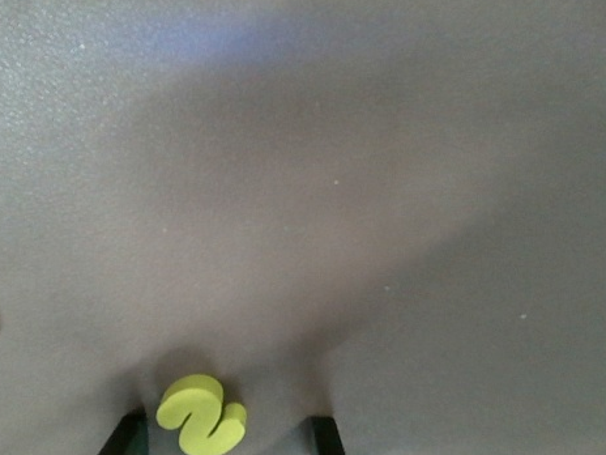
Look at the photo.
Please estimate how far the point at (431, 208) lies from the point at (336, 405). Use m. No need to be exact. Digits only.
0.06

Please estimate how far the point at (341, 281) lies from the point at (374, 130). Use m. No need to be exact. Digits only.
0.04

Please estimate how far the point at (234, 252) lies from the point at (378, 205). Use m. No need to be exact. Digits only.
0.04

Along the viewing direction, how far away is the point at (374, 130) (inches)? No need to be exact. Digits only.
5

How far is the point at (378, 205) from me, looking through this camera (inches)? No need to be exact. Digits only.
5

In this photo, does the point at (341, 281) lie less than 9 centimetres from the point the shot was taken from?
No.

